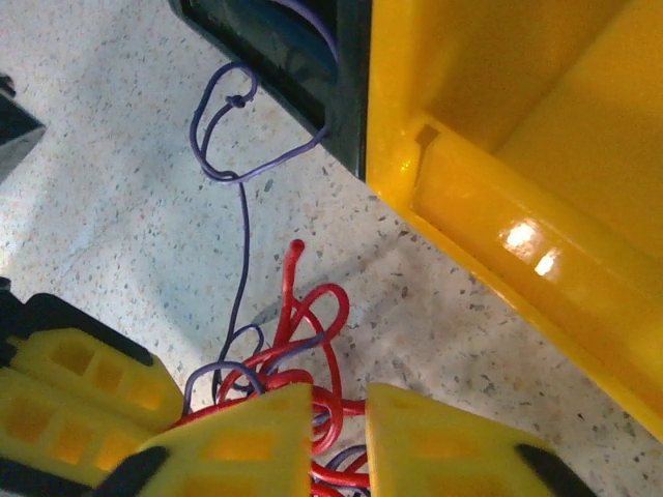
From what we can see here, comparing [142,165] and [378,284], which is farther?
[142,165]

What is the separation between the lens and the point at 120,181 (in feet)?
0.725

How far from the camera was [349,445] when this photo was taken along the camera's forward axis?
132 millimetres

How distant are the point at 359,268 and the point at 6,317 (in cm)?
10.1

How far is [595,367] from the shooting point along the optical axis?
7.3 cm

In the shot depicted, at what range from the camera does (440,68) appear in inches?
2.84

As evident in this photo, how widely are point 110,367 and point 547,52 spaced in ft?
0.468

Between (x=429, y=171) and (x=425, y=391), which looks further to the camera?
(x=425, y=391)

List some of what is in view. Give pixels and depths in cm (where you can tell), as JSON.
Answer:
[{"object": "black bin", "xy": [290, 52], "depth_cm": 9.6}, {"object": "cables", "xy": [328, 353]}]

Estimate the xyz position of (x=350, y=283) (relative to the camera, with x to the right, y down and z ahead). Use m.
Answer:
(0.006, 0.010, 0.138)

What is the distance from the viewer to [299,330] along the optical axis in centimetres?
14.7

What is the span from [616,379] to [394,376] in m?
0.066

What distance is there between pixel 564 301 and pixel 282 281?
4.00 inches

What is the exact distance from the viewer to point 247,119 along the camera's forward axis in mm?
173

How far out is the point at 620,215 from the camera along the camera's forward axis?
96 mm

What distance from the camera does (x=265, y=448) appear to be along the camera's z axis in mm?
69

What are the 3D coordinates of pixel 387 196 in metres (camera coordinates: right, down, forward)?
(0.013, -0.013, 0.095)

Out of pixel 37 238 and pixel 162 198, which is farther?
pixel 37 238
